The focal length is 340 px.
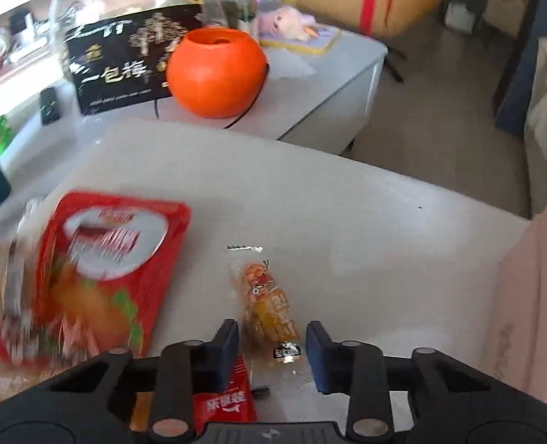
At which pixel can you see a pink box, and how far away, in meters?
(530,296), 0.138 meters

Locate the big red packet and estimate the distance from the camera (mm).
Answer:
(107,269), 164 mm

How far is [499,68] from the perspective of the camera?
211.0 cm

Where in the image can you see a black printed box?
(121,65)

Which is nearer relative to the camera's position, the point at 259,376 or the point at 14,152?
the point at 259,376

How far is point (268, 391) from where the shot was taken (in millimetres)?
144

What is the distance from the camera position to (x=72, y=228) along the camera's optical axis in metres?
0.18

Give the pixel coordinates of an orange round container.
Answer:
(216, 74)

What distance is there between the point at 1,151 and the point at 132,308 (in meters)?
0.53

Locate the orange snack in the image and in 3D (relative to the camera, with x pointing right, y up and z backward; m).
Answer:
(268, 301), at (-0.002, -0.037, -0.154)

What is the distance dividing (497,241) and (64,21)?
2.382ft

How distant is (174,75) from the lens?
446 mm

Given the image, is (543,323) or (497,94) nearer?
(543,323)

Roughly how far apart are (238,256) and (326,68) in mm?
616

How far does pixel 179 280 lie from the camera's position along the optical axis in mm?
182

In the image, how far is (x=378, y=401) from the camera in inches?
2.44

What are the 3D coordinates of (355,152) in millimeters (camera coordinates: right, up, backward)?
(289, 251, -1165)

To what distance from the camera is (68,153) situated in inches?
17.56

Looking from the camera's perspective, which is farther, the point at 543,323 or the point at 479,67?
the point at 479,67

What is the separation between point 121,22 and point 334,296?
0.53 metres

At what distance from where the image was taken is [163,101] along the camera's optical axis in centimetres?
53.4

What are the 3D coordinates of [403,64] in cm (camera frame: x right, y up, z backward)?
(78.8, 97.7, -180.9)

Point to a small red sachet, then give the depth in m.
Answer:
[225,401], 0.127 m
